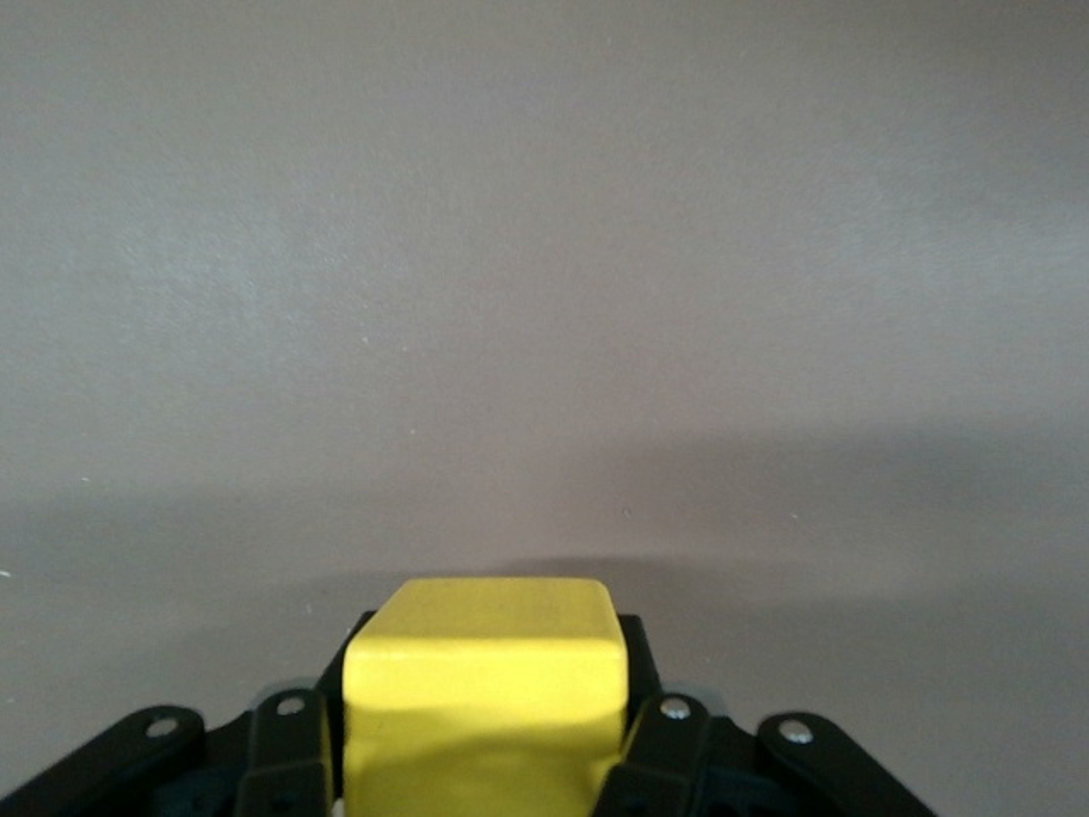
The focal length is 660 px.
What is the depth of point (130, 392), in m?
0.205
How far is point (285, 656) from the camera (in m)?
0.210
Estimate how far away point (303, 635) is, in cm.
20.9
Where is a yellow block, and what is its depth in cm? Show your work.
Position in the image: (485, 685)
Opposite edges: (344, 697), (627, 697)
Size in the image = 627 − 344 = 283 px
True size ≈ 4.9 cm
Distance = focal length × true size ÷ size in the image = 660 × 4.9 ÷ 283 = 11.4 cm
